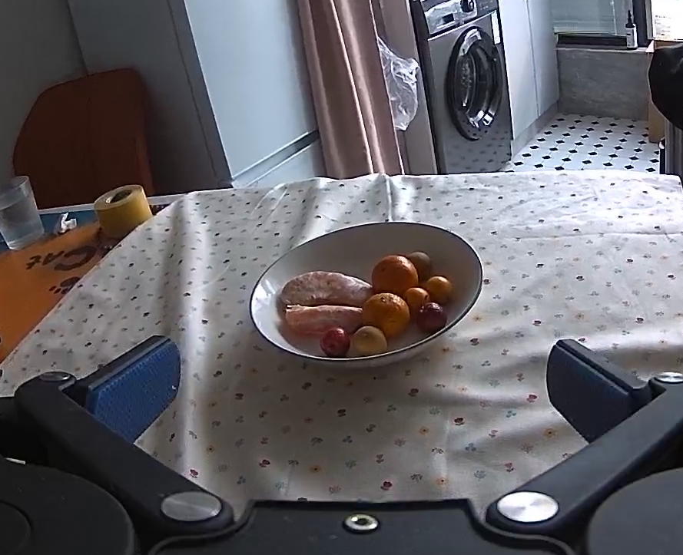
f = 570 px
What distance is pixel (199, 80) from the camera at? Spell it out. One hundred twenty centimetres
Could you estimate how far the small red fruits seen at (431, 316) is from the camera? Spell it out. Forty-seven centimetres
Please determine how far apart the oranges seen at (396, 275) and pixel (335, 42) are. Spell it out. One hundred eight centimetres
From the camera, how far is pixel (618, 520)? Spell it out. Five centimetres
